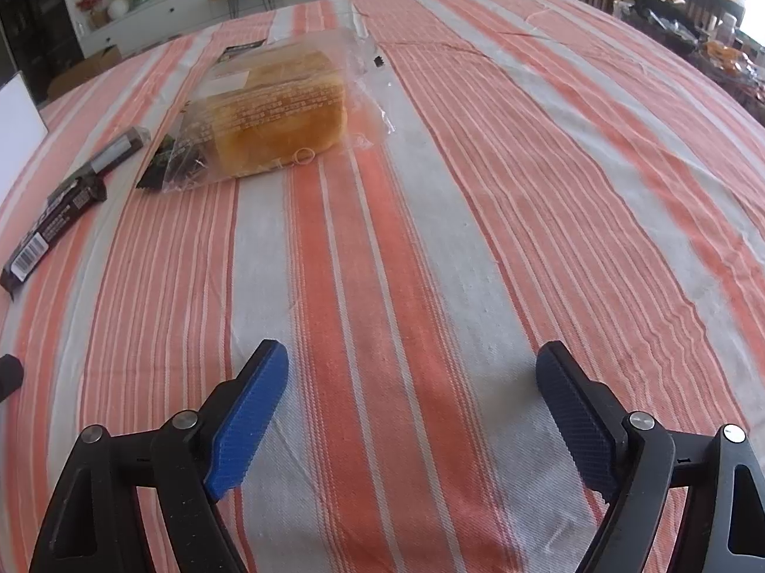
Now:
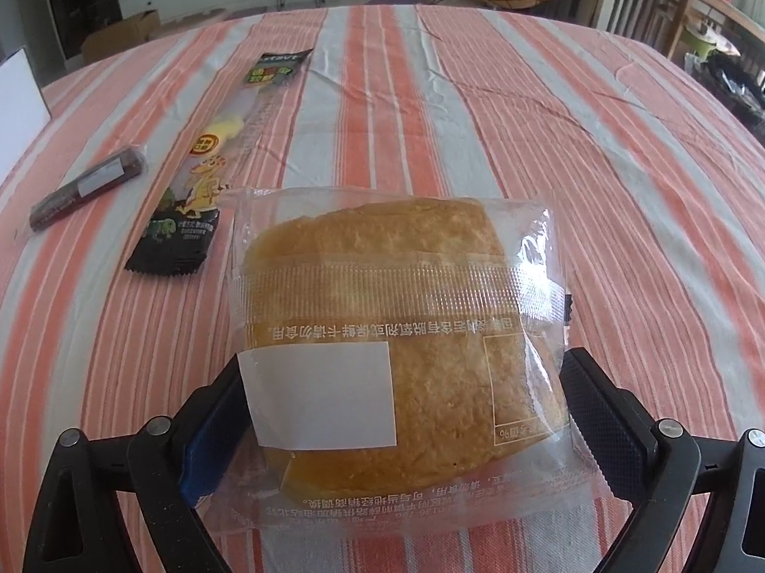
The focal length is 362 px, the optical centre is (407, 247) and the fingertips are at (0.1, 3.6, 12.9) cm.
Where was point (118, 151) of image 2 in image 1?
[119, 133]
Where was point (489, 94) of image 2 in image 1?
[405, 45]
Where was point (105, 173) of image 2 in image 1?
[114, 150]
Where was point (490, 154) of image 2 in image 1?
[402, 79]
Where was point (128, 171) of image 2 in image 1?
[134, 144]
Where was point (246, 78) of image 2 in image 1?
[216, 63]
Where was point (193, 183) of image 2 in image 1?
[186, 127]
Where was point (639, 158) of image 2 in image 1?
[536, 68]
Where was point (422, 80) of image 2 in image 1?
[352, 45]
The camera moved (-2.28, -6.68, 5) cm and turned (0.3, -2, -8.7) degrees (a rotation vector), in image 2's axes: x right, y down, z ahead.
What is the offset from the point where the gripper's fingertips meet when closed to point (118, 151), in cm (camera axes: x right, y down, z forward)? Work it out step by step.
Match in image 1: (119, 133)
Lens distortion: too large to triangulate
Estimated depth ≈ 16.0 cm
Right of the camera ≈ -17.4 cm
Down from the camera ≈ -5.8 cm
From the fingertips = (right, down, depth) − fingertips = (-17.4, -5.8, 16.0) − (0.1, 3.6, 12.9) = (-17.5, -9.4, 3.1) cm
Is that point where the fingertips would close? no
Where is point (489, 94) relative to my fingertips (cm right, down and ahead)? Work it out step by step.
Match in image 1: (405, 45)
Lens distortion: too large to triangulate
Estimated depth ≈ 23.3 cm
Right of the camera ≈ 5.8 cm
Down from the camera ≈ -10.7 cm
From the fingertips = (right, down, depth) − fingertips = (5.8, -10.7, 23.3) − (0.1, 3.6, 12.9) = (5.7, -14.3, 10.4) cm
Is that point where the fingertips would close? no
